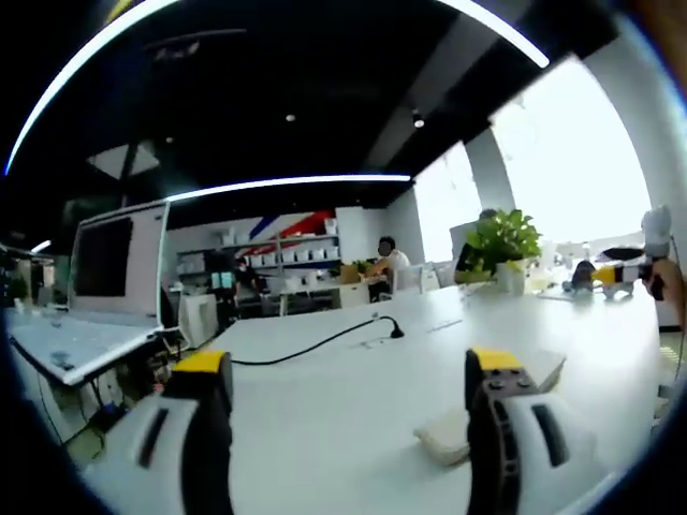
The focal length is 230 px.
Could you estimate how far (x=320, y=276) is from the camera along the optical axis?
3.152m

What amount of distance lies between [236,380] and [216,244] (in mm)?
4826

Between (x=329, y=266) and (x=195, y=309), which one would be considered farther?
(x=329, y=266)

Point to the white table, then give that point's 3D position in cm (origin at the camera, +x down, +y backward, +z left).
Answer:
(354, 429), at (20.3, -20.2, -0.6)

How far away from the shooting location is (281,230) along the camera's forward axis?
492.9 cm

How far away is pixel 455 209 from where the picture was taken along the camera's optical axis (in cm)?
323.8

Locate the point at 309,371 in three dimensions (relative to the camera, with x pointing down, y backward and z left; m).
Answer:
(0.226, -0.386, 0.077)

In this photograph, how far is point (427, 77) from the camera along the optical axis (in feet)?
5.643

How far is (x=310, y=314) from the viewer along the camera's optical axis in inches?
39.38

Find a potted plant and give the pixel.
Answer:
(502,241)

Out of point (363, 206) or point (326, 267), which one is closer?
point (326, 267)

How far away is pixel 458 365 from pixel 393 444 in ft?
0.678

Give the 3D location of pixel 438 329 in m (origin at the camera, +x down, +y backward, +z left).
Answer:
(0.198, -0.533, -0.232)

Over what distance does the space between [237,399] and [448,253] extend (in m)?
3.731

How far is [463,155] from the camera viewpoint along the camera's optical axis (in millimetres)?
2843

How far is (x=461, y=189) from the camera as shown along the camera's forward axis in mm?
3045

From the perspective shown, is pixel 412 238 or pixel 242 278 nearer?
pixel 242 278

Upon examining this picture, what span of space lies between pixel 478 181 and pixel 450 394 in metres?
3.151

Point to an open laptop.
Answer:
(107, 268)

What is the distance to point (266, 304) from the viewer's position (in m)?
3.569

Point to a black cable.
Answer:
(311, 346)
